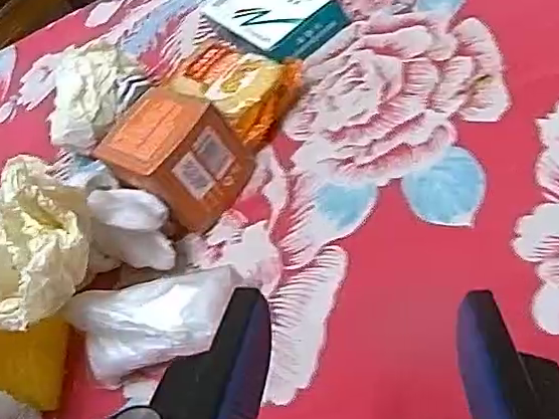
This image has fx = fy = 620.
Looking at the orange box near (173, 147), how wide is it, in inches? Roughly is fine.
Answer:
2 inches
